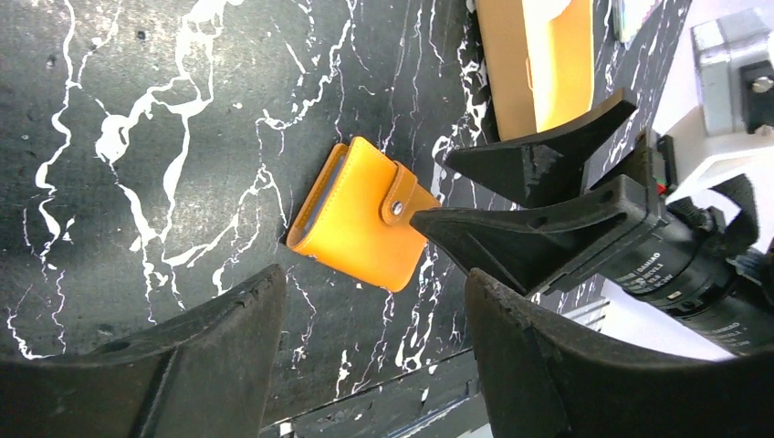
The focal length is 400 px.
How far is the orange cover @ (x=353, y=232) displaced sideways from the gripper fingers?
Left: 1.4 centimetres

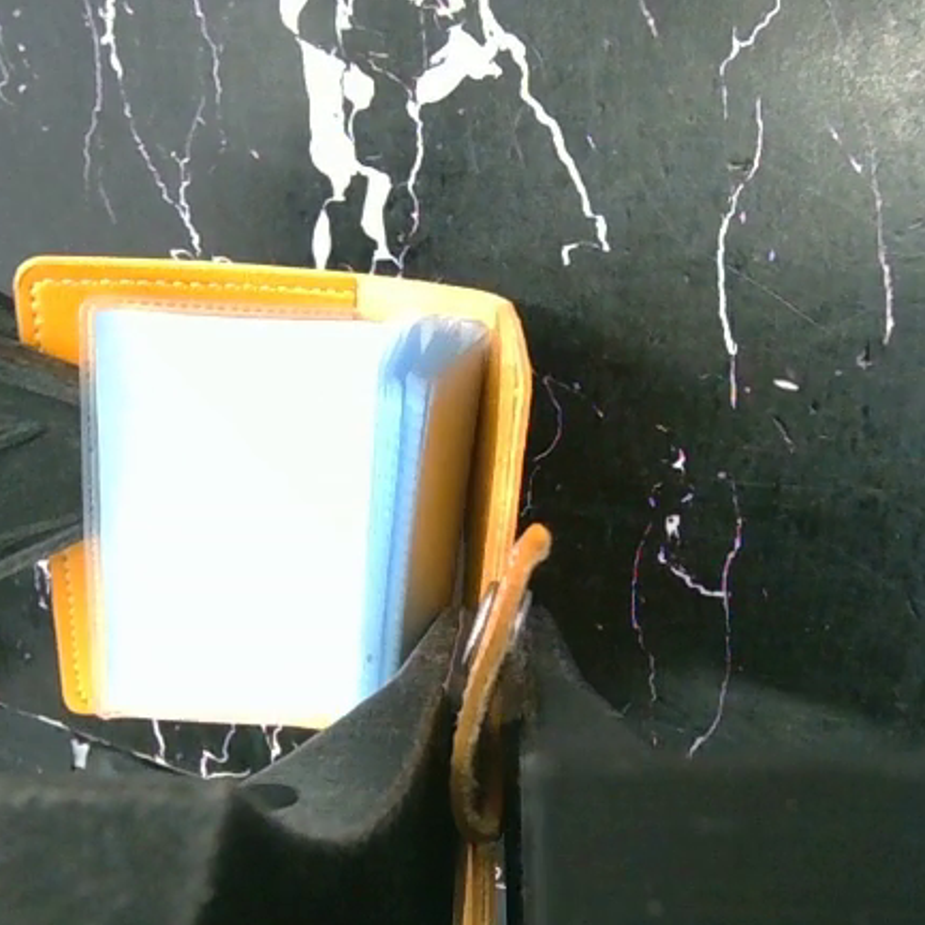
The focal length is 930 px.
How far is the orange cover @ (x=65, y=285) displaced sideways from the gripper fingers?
Left: 7.3 centimetres

